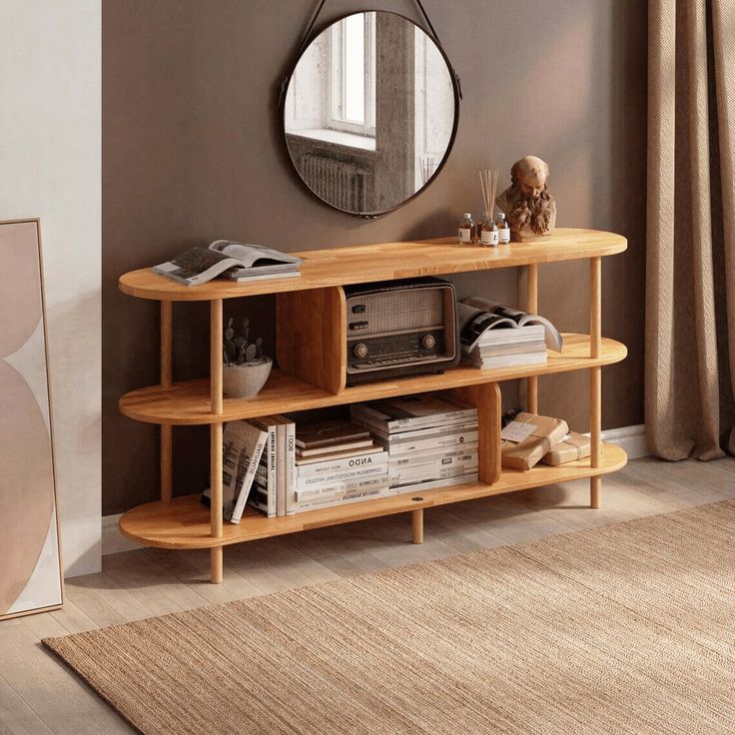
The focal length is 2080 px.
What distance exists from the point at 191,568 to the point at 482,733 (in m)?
1.52

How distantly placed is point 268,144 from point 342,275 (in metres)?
0.54

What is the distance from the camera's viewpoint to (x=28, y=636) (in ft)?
15.9

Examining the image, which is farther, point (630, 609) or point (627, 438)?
point (627, 438)

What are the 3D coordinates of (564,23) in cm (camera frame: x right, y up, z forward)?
(59, 103, 627)

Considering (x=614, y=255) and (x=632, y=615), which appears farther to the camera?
(x=614, y=255)

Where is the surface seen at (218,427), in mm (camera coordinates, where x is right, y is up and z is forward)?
(-369, -149, 5151)

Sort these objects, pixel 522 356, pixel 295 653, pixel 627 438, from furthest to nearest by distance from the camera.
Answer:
pixel 627 438 → pixel 522 356 → pixel 295 653

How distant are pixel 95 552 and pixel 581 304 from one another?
196cm

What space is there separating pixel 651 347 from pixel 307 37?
5.83ft

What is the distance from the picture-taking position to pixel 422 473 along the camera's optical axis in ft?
18.9

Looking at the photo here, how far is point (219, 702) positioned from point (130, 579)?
1.11 metres

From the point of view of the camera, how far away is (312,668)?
4.54m

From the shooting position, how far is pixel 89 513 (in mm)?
5427

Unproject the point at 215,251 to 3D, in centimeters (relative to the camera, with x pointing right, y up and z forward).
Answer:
(-38, 29, 523)

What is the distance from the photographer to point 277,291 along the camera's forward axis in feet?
16.5

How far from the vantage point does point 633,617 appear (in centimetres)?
496

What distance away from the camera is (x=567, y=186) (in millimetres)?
6429

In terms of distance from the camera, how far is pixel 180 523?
5.39 meters

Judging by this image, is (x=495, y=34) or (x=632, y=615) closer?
(x=632, y=615)

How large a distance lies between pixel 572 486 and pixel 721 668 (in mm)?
1956

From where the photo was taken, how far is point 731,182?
657 centimetres

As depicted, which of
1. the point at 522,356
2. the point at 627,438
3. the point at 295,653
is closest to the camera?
the point at 295,653
